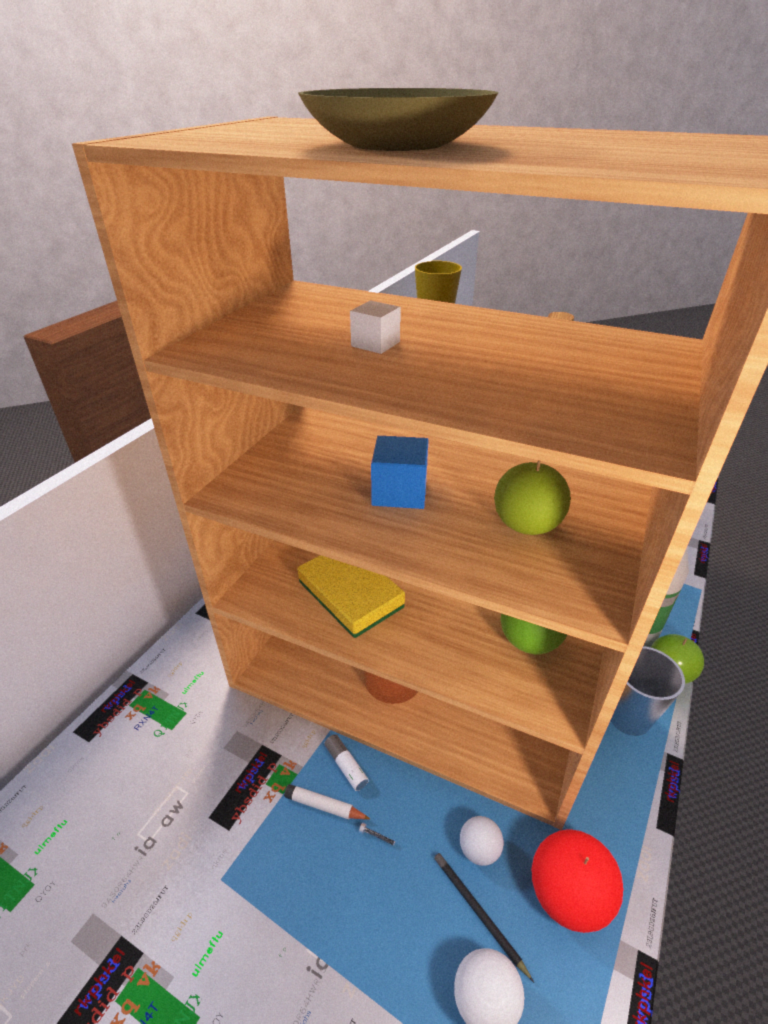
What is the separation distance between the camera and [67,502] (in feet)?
2.054

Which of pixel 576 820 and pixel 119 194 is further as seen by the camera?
pixel 576 820

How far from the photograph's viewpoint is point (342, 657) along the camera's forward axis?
0.583m

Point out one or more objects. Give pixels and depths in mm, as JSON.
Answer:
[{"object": "cup", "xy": [652, 682], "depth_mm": 683}, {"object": "marker", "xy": [323, 803], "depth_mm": 606}]

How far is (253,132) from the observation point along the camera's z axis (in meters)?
0.421

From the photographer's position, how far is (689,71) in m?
2.720

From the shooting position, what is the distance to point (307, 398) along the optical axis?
0.407m

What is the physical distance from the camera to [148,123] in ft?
7.075

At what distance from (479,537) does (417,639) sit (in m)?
0.153

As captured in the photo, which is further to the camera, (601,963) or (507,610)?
(601,963)

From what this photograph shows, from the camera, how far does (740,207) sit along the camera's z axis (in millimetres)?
246

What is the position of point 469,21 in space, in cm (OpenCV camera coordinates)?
(34.5, -198.2, 230.8)

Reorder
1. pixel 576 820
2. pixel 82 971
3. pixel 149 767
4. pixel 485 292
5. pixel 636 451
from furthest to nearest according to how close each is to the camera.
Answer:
pixel 485 292 > pixel 149 767 > pixel 576 820 > pixel 82 971 > pixel 636 451

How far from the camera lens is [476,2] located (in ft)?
7.475

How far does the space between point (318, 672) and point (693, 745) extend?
102.7cm

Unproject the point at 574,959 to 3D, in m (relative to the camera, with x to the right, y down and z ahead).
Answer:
(0.171, 0.401, 0.511)

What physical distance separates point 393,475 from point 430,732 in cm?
33.6

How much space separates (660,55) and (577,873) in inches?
134.27
